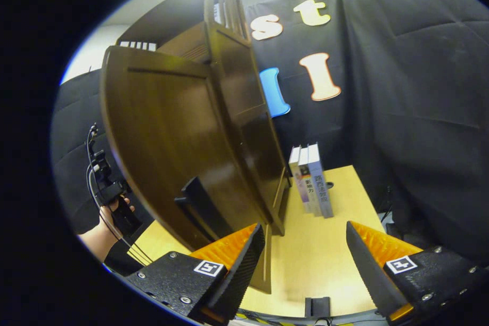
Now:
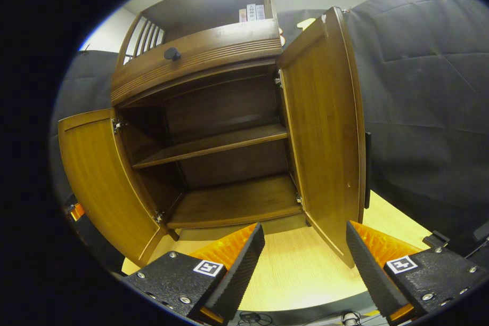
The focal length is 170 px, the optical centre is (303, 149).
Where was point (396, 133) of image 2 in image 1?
[416, 130]
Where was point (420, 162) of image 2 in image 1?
[442, 172]
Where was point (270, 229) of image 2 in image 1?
hidden
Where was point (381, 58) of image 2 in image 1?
[392, 33]
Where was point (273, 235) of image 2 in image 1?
hidden
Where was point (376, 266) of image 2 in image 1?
on the gripper
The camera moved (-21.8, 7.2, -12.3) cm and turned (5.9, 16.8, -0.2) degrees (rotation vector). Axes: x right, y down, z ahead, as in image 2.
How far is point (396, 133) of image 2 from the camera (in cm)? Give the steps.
In image 1: (416, 130)
Lens distortion: too large to triangulate
Estimated depth ≈ 77.7 cm
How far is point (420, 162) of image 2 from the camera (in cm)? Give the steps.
In image 1: (442, 172)
Lens distortion: too large to triangulate
Estimated depth ≈ 67.1 cm
